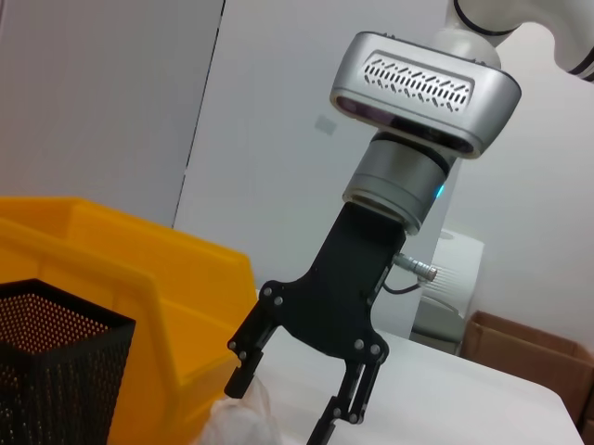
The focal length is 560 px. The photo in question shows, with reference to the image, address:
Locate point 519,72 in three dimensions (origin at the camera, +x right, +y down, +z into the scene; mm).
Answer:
(1069, -714, 2667)

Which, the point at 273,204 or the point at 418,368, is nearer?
the point at 418,368

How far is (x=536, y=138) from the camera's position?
2.681m

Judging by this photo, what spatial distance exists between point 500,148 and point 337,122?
2.105 metres

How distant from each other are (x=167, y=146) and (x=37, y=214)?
356 millimetres

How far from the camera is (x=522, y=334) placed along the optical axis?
2.649 meters

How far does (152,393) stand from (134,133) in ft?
1.497

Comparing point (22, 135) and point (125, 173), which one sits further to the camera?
point (125, 173)

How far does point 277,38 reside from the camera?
854mm

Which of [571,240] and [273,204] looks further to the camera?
[571,240]

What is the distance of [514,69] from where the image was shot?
105.10 inches

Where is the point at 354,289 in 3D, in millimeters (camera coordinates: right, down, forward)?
(36, 36, 318)

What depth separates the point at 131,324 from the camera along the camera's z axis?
29.5cm

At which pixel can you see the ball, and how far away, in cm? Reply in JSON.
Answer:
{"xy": [238, 422], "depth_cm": 37.6}

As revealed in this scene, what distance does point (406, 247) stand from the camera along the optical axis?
841mm

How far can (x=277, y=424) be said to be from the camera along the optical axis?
0.464 metres

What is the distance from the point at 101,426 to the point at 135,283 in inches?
3.48

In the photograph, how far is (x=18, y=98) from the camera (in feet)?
1.771
